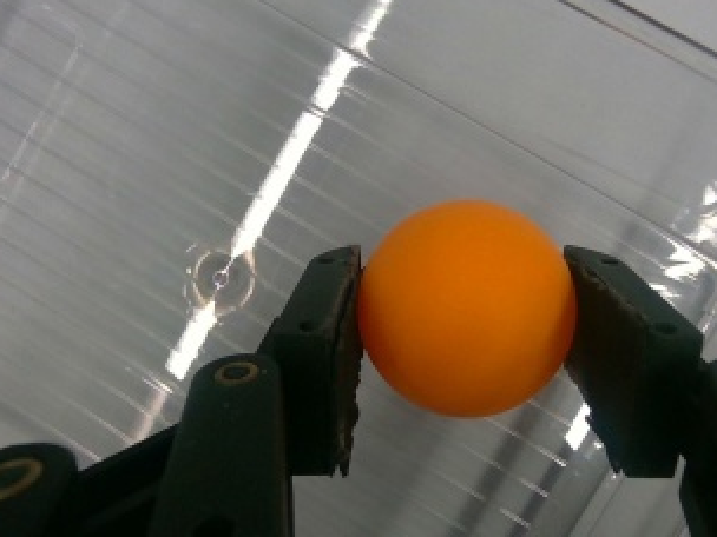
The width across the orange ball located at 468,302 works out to 3.4 cm.
